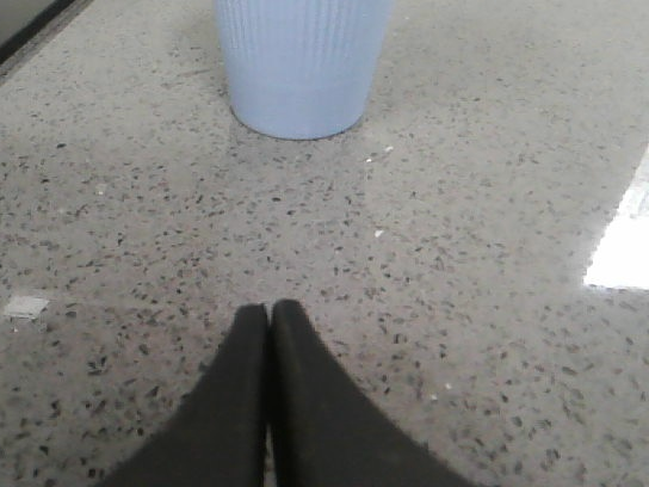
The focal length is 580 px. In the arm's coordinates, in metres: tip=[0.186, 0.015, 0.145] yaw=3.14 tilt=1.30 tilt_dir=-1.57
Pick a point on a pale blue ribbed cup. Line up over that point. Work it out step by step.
Pale blue ribbed cup: pixel (304, 22)
Where the gripper would land: (278, 432)
Gap right in the picture ≈ 0.013 m
Gap up in the picture ≈ 0.111 m
Picture right, in the arm's axes = (cos(yaw), sin(yaw)) = (cos(3.14), sin(3.14)) = (-1.000, 0.002)
Picture up, in the arm's axes = (-sin(yaw), cos(yaw)) = (-0.002, -1.000)
Move = gap right × picture right + gap up × picture up = 0.013 × (-1.000, 0.002) + 0.111 × (-0.002, -1.000) = (-0.013, -0.111) m
Target = tip + move = (0.186, 0.015) + (-0.013, -0.111) = (0.173, -0.096) m
Distance to move = √((-0.013)² + (-0.111)²) = 0.112 m
Lined up already (within 0.02 m)? 0.112 ≥ 0.02, so no
